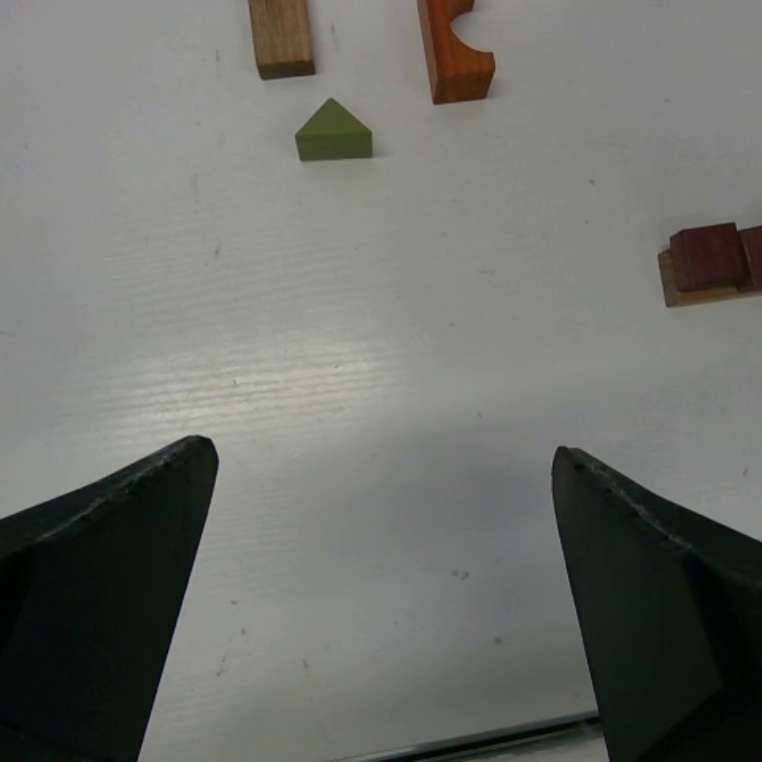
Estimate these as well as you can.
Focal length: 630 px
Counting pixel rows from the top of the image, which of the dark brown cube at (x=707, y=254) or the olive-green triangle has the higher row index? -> The dark brown cube.
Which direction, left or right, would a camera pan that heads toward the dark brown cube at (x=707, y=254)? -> Right.
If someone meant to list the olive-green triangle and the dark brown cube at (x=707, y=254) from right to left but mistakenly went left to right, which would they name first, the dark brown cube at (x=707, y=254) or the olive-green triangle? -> The olive-green triangle.
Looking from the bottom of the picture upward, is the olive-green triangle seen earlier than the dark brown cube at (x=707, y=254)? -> No.
